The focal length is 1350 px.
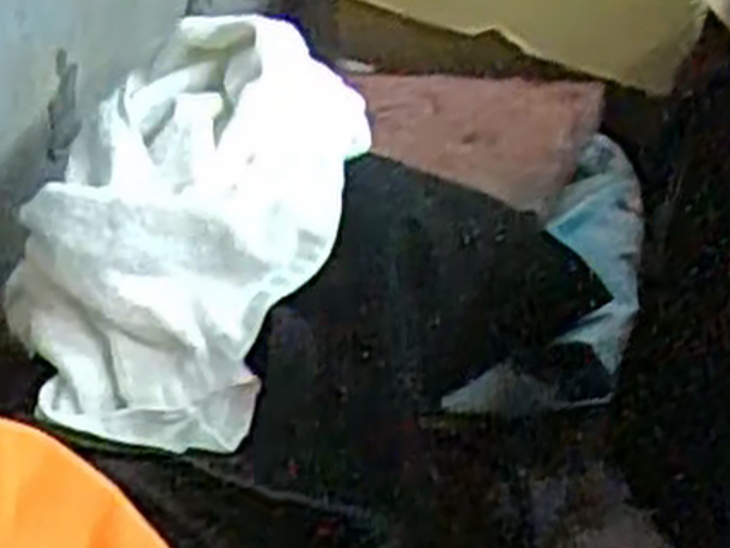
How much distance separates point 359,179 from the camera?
69.3 cm

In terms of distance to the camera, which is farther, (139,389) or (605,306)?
(605,306)

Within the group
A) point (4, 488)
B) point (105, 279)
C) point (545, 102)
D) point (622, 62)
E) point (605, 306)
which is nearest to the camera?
point (4, 488)

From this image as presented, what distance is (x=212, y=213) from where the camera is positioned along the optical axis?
652mm

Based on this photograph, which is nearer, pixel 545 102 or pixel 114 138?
pixel 114 138

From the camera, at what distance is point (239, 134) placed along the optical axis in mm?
677

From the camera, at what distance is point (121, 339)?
0.655m

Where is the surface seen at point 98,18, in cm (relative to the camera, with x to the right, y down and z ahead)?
(-16.5, -15.9, 83.2)

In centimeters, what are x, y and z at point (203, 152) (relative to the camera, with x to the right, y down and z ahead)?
(-7.9, -6.0, 66.3)

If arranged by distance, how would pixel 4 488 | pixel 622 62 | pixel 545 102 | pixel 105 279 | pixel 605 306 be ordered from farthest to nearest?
1. pixel 622 62
2. pixel 545 102
3. pixel 605 306
4. pixel 105 279
5. pixel 4 488

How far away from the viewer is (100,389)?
64.9cm

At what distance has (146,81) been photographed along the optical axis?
70.7 centimetres

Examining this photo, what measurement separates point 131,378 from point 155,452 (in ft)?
0.220

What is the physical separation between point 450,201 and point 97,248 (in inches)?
7.79

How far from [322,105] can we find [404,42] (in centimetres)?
35.7

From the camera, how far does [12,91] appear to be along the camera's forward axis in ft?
2.476

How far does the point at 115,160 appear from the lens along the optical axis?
67.7cm

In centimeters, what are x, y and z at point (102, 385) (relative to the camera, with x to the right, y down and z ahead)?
(-12.7, 5.4, 65.1)

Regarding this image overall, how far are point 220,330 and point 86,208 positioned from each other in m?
0.087

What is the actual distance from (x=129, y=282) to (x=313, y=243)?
90mm

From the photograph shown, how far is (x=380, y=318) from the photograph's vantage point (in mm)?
671

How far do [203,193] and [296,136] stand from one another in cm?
5.5
